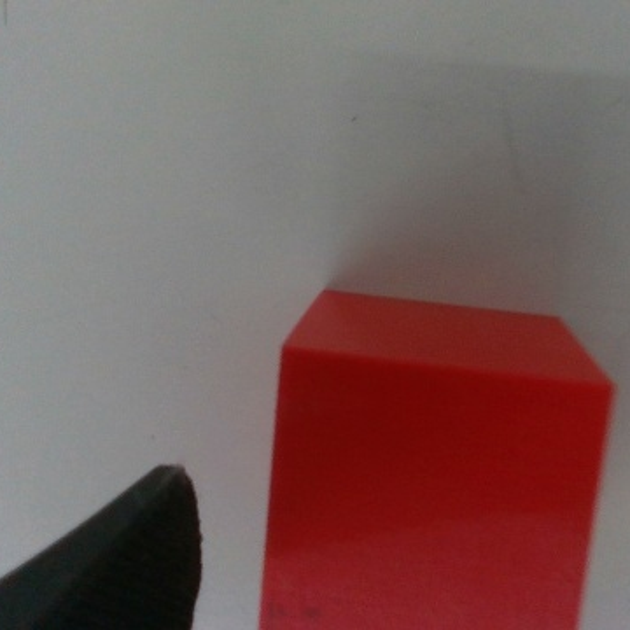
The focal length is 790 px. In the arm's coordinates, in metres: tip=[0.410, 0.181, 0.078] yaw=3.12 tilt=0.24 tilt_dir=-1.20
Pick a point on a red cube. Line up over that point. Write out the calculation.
Red cube: at (434, 459)
Where the gripper would land: (440, 515)
Error right in the image ≈ -0.001 m
Error up in the image ≈ 0.009 m
Image right, in the arm's axes = (cos(yaw), sin(yaw)) = (cos(3.12), sin(3.12)) = (-1.000, 0.022)
Image up, in the arm's axes = (-sin(yaw), cos(yaw)) = (-0.022, -1.000)
Move = error right × image right + error up × image up = -0.001 × (-1.000, 0.022) + 0.009 × (-0.022, -1.000) = (0.001, -0.009) m
Goal = tip + move = (0.410, 0.181) + (0.001, -0.009) = (0.411, 0.172) m
Distance to move = √(0.001² + (-0.009)²) = 0.009 m
Already lined up (within 0.02 m)? 0.009 < 0.02, so yes
